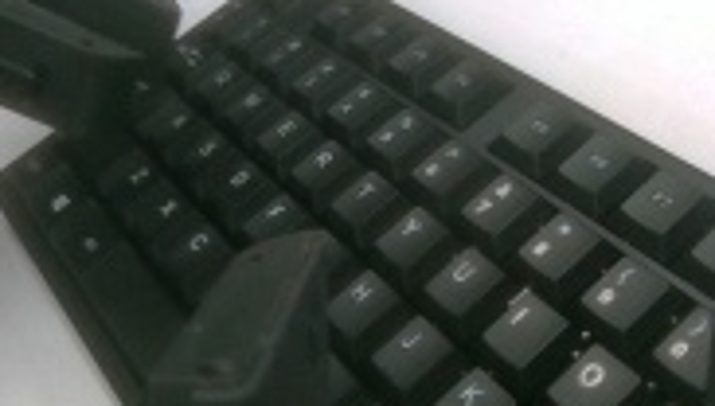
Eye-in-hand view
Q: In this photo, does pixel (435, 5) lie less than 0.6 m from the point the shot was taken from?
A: yes
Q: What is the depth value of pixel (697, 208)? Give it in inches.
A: About 7 in.
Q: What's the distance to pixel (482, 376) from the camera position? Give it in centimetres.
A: It's roughly 16 cm from the lens.
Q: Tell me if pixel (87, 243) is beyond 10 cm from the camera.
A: yes
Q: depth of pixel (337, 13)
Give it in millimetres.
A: 260 mm or so.
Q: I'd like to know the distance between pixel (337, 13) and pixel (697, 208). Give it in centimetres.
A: My estimate is 13 cm.
